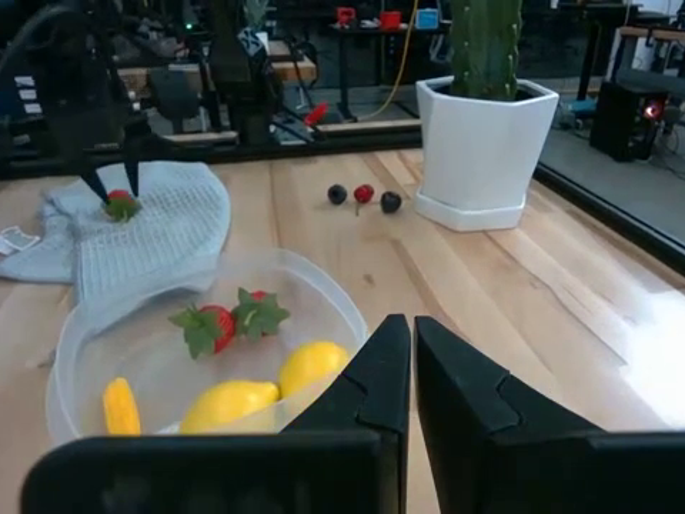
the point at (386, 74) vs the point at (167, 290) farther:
the point at (386, 74)
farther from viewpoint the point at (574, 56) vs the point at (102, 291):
the point at (574, 56)
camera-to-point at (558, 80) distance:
3.967 metres
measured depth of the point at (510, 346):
0.319 metres
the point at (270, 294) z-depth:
0.340 metres
